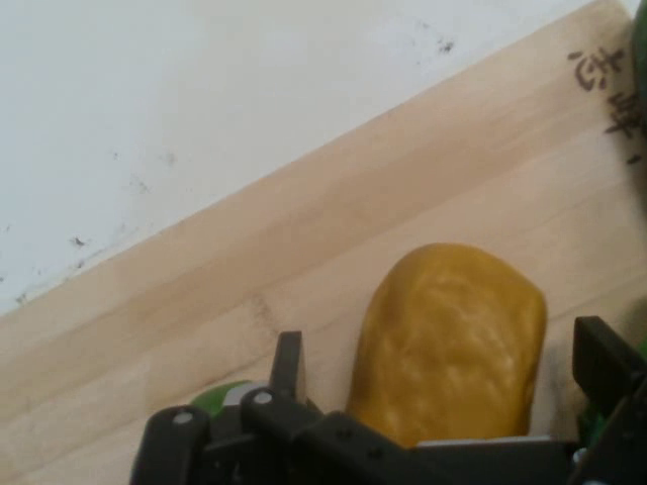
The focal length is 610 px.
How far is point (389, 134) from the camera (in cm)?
25.4
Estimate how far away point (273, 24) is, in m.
0.283
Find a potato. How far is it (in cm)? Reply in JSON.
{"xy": [450, 338], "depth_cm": 19.0}
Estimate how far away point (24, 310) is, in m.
0.276
